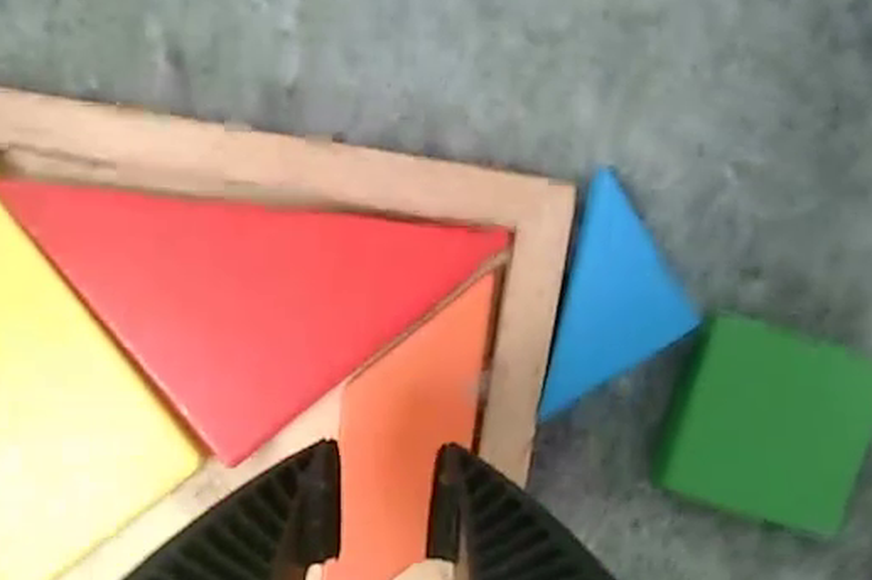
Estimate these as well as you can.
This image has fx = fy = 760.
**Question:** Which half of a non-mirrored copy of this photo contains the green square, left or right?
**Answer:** right

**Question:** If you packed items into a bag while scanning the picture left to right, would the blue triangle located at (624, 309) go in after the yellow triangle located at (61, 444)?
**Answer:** yes

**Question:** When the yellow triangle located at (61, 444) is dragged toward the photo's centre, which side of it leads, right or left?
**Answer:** right

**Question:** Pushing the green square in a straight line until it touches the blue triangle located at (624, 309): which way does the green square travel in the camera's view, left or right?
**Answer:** left

